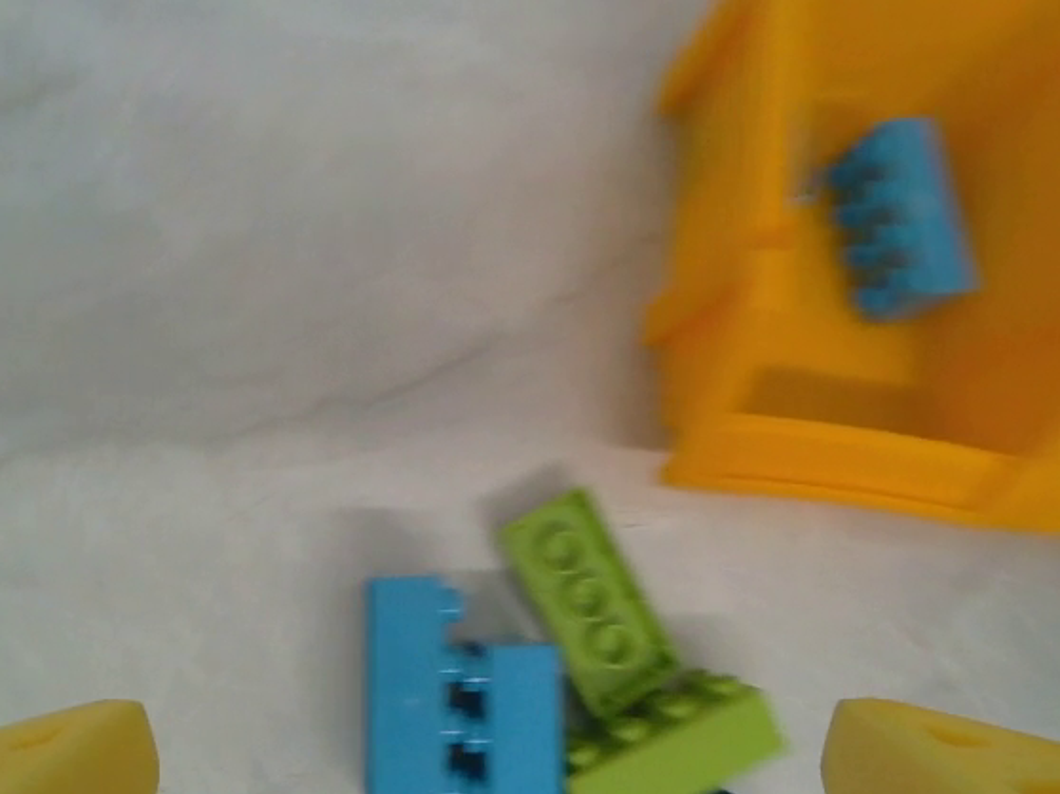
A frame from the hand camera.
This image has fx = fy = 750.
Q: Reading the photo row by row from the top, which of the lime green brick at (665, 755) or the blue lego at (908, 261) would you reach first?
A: The blue lego
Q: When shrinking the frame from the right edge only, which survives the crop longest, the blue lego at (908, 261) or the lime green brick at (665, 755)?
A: The lime green brick
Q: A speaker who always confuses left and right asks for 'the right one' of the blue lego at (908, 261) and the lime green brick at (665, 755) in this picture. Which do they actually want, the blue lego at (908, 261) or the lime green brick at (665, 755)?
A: The lime green brick
